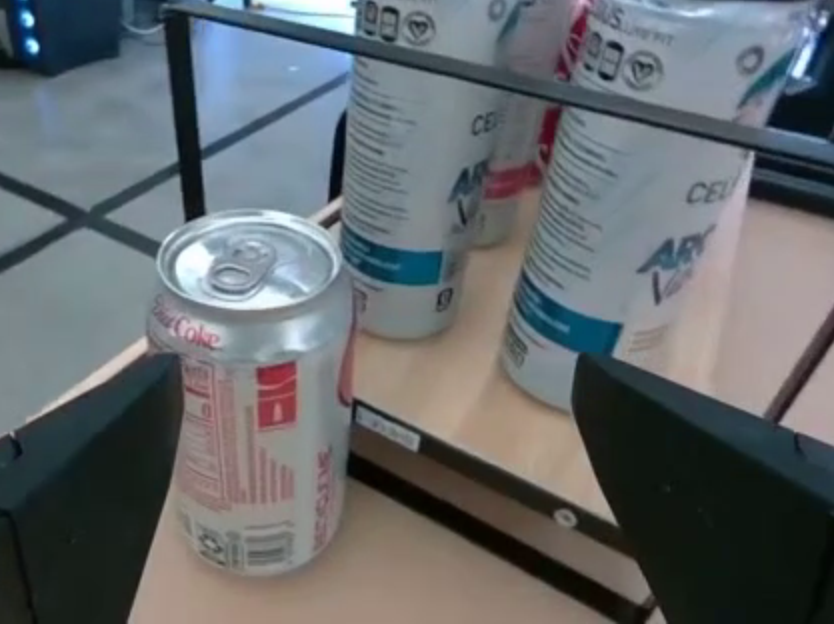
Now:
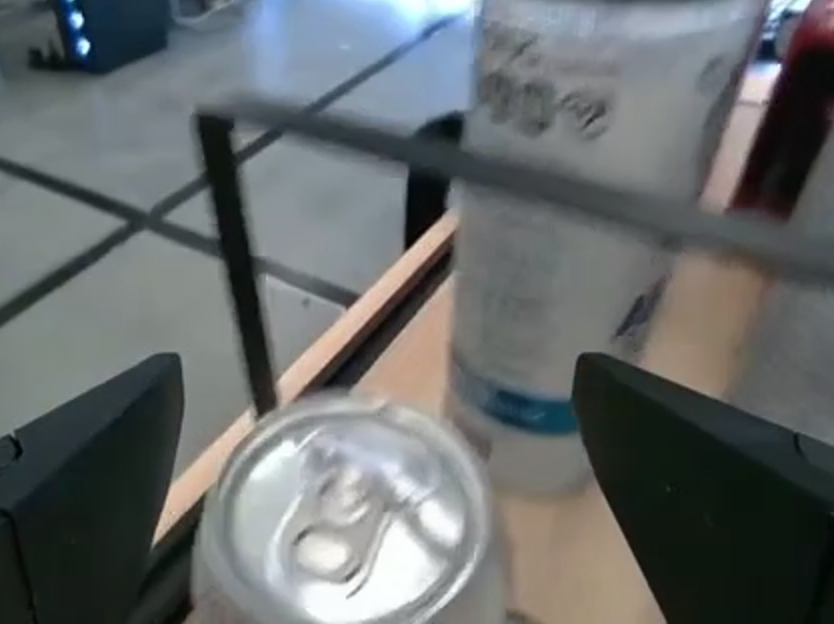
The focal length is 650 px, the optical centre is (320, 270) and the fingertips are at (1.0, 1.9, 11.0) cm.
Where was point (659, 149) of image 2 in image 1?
[465, 53]
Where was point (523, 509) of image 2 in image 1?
[384, 348]
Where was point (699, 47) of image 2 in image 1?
out of view
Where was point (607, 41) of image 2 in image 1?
out of view
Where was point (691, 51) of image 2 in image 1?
out of view
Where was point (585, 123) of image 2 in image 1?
[418, 34]
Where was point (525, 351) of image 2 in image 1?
[387, 211]
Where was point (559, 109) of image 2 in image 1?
[403, 23]
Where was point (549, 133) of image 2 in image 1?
[397, 40]
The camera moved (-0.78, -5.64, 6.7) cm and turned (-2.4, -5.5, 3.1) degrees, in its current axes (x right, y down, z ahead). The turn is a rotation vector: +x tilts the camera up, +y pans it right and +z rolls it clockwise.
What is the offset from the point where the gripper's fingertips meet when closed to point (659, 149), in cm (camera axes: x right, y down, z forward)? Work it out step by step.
Match in image 1: (465, 53)
Lens distortion: small
Without the rotation = (465, 53) rotated by (2.4, 5.5, -3.1) degrees = (522, 7)
Shift in y = 7 − 149 = -142 px
Pixels from centre = 7 − 270 = -263 px
Depth = (focal length × move down − pixels from centre × move ahead) / shift = (650 × (-5.64) − (-263) × 6.7) / (-142) = (-3666 − (-1762.1)) / (-142) = -1903.9 / (-142) = 13.4 cm
Right of the camera = (x − centre x) × depth / focal length = (659 − 320) × 13.4 / 650 = 7.0 cm
Down from the camera = (y − centre y) × depth / focal length = (149 − 270) × 13.4 / 650 = -2.5 cm
From the fingertips = (right, down, depth) − fingertips = (7.0, -2.5, 13.4) − (1.0, 1.9, 11.0) = (6.0, -4.4, 2.4) cm
Between the fingers? no
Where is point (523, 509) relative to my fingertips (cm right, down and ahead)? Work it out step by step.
Match in image 1: (384, 348)
Lens distortion: small
Without the rotation = (384, 348) rotated by (2.4, 5.5, -3.1) degrees = (451, 316)
Shift in y = 316 − 509 = -193 px
Pixels from centre = 316 − 270 = 46 px
Depth = (focal length × move down − pixels from centre × move ahead) / shift = (650 × (-5.64) − 46 × 6.7) / (-193) = (-3666 − 308.2) / (-193) = -3974.2 / (-193) = 20.6 cm
Right of the camera = (x − centre x) × depth / focal length = (523 − 320) × 20.6 / 650 = 6.4 cm
Down from the camera = (y − centre y) × depth / focal length = (509 − 270) × 20.6 / 650 = 7.6 cm
From the fingertips = (right, down, depth) − fingertips = (6.4, 7.6, 20.6) − (1.0, 1.9, 11.0) = (5.4, 5.7, 9.6) cm
Between the fingers? no
